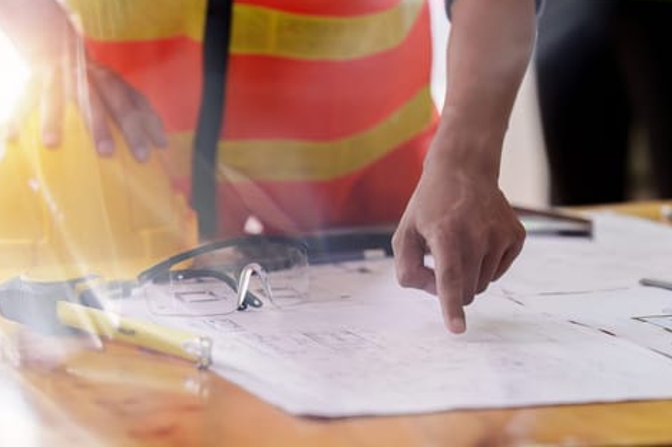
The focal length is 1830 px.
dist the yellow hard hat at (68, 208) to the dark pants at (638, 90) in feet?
4.4 feet.
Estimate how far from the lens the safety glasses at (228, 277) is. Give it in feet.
5.4 feet.
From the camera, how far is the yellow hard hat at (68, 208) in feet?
5.8 feet.
